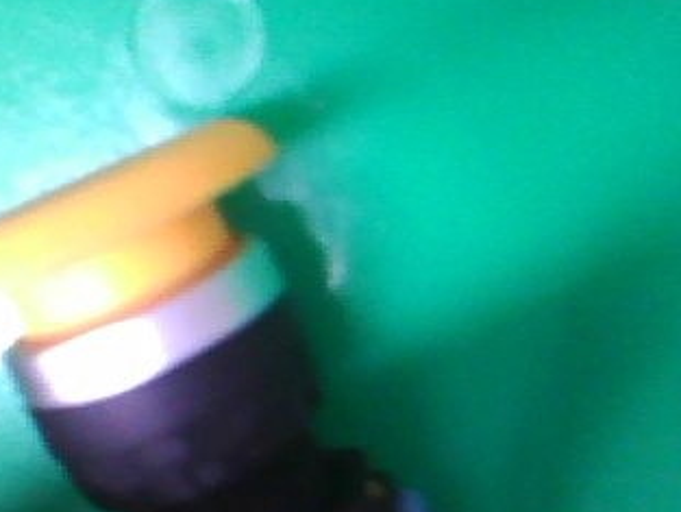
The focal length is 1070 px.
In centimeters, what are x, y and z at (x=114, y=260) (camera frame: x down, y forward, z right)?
(0.0, 9.8, -2.1)

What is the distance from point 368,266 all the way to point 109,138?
0.033m

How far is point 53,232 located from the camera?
0.317 ft

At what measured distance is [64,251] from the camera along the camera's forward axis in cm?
9.6

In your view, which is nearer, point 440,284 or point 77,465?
point 77,465

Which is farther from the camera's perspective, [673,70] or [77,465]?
[673,70]

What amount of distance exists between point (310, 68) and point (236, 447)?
0.045 meters

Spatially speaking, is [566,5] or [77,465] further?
[566,5]

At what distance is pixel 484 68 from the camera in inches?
4.85

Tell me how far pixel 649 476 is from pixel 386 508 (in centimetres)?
4.0

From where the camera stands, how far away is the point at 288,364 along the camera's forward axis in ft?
0.347

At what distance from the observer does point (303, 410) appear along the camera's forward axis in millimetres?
107

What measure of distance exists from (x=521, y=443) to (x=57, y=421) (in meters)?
0.057

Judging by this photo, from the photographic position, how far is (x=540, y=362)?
0.129 m

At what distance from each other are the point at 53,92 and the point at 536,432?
0.226 feet

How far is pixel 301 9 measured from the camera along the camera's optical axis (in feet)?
0.396

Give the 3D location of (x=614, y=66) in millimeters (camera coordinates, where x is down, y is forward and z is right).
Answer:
(-21, 124, 31)

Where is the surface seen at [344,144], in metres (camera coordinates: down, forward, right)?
(-0.013, 0.123, 0.000)

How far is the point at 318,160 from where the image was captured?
0.404 ft

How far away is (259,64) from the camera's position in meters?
0.121
